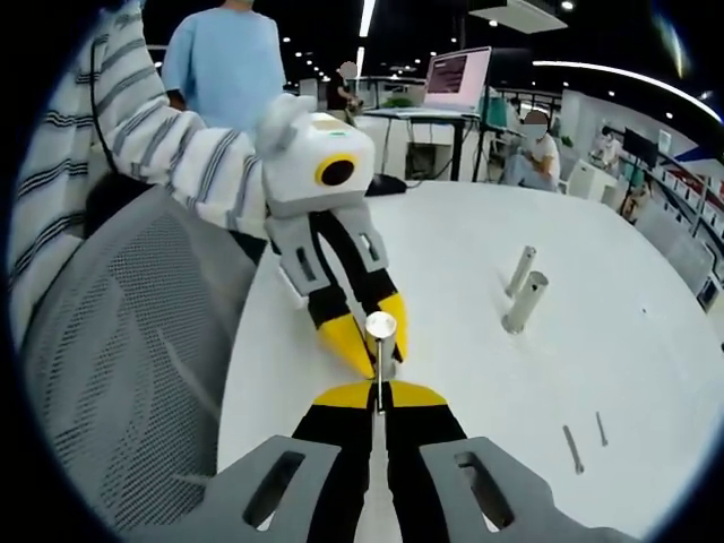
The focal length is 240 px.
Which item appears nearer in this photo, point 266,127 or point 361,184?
point 266,127

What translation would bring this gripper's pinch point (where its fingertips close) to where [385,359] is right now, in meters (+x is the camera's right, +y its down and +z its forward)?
(0.003, -0.008, 0.023)

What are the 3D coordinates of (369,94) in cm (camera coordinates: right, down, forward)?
(-11.3, -378.2, 396.0)

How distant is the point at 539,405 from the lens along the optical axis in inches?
5.66

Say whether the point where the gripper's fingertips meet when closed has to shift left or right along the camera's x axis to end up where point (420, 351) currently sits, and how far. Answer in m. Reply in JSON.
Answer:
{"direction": "right", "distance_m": 0.035}

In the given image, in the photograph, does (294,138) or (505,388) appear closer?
(294,138)

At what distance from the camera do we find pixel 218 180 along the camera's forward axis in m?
0.170

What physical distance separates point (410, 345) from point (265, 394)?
0.425 feet

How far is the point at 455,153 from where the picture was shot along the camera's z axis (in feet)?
2.570

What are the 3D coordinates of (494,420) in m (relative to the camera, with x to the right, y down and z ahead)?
(0.092, 0.111, 0.142)

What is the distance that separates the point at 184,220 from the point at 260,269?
12.0 cm

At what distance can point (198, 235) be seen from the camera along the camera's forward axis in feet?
0.661

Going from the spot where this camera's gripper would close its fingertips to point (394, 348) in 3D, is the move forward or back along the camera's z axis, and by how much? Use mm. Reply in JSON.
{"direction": "forward", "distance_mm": 33}

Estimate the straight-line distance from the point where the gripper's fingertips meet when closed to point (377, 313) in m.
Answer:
0.043

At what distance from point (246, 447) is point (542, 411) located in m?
0.235

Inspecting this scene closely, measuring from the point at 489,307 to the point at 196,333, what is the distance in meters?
0.293

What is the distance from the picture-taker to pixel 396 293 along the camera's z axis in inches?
6.80

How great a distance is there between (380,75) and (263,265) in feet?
17.750

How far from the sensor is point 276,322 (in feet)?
0.713

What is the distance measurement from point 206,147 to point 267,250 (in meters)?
0.177

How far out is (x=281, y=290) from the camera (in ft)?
0.829

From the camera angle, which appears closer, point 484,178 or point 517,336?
point 517,336

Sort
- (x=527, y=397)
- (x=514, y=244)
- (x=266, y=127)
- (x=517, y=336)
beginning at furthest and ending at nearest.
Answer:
(x=514, y=244)
(x=517, y=336)
(x=527, y=397)
(x=266, y=127)

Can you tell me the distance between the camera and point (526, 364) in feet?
0.578

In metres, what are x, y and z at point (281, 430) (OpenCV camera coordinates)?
(-0.068, 0.113, 0.139)

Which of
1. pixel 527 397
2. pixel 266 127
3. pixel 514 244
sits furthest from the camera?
pixel 514 244

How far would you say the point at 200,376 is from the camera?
0.159 meters
